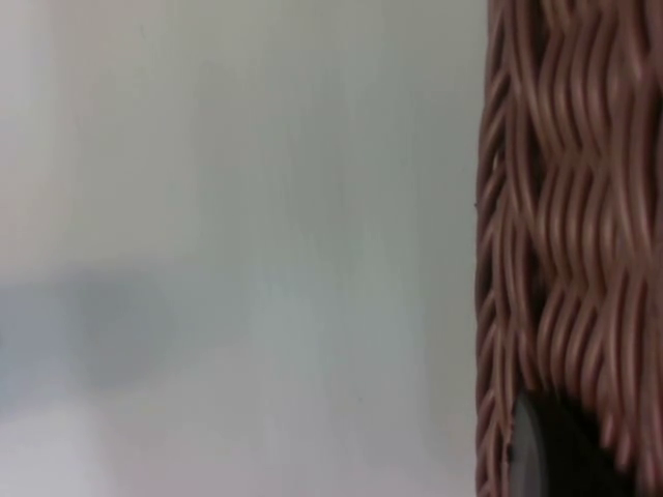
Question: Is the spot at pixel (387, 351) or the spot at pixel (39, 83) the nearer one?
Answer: Should be the spot at pixel (39, 83).

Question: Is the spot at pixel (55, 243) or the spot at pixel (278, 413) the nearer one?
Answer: Should be the spot at pixel (55, 243).

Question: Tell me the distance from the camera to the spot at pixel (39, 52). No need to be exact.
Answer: Approximately 8 inches.

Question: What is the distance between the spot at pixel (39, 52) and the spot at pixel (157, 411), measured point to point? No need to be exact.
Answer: ~5 inches

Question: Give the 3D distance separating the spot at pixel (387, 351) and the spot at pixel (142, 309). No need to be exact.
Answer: I get 4 inches.

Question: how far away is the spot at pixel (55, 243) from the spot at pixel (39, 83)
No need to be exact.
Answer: The distance is about 2 inches.

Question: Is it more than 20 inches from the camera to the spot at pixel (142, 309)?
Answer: No

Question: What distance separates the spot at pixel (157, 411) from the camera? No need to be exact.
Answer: The depth is 9 inches.

